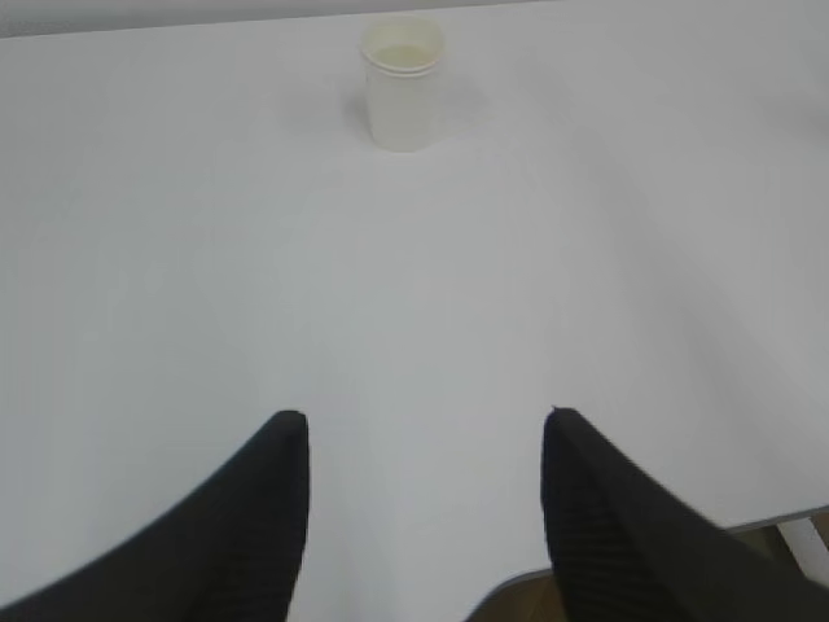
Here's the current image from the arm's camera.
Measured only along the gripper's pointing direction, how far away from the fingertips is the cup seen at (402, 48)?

About 17.4 inches.

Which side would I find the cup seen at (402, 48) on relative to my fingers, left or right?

Left.

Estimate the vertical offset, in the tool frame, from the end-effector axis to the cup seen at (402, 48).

Up 2.7 inches.

